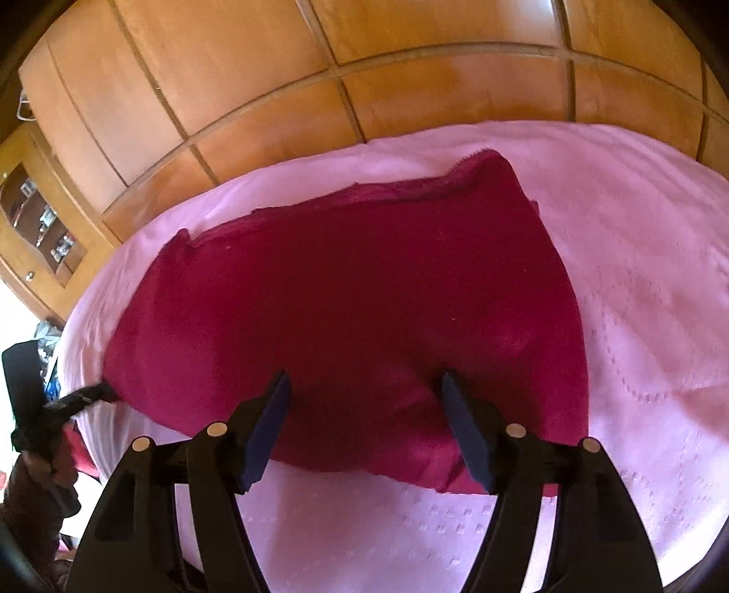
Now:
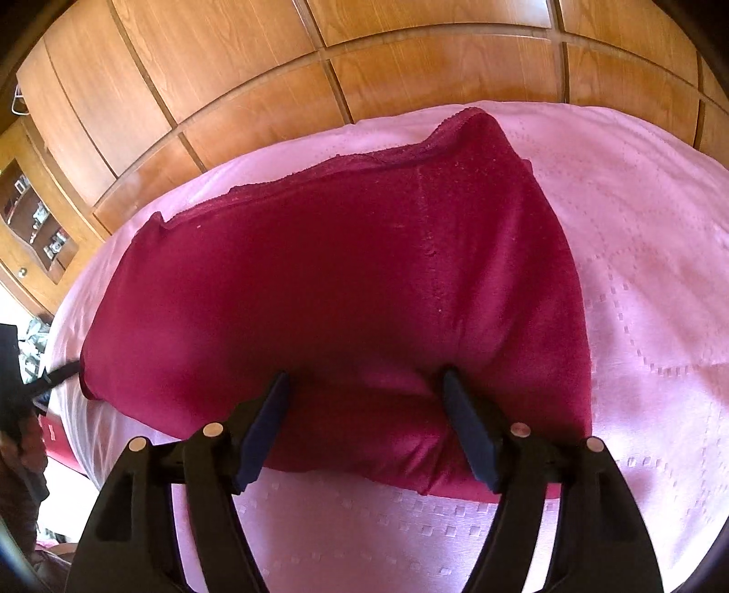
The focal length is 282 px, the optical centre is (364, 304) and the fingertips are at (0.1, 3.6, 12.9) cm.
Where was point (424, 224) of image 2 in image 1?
[440, 255]
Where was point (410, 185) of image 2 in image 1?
[428, 219]
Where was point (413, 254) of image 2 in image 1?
[427, 282]
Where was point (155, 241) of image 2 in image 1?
[182, 259]
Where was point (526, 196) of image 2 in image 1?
[533, 237]
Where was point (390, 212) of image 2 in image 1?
[408, 242]
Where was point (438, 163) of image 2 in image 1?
[454, 200]
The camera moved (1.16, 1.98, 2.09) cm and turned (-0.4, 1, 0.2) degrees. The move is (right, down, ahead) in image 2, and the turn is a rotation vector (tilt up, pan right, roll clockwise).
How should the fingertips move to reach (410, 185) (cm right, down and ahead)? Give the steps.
Same point in image 1: (428, 219)
Lens distortion: too large to triangulate
Depth by eye ≈ 15.9 cm
Right of the camera ≈ 2.8 cm
Down from the camera ≈ -7.2 cm
From the fingertips = (right, down, depth) - fingertips = (2.8, -7.2, 15.9) - (0.1, 3.6, 12.9) = (2.7, -10.8, 3.0) cm
Between the fingers? no
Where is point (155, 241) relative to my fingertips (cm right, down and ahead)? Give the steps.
Same point in image 1: (182, 259)
Lens distortion: too large to triangulate
Depth by eye ≈ 23.3 cm
Right of the camera ≈ -22.3 cm
Down from the camera ≈ -6.7 cm
From the fingertips = (right, down, depth) - fingertips = (-22.3, -6.7, 23.3) - (0.1, 3.6, 12.9) = (-22.4, -10.3, 10.4) cm
Between the fingers? no
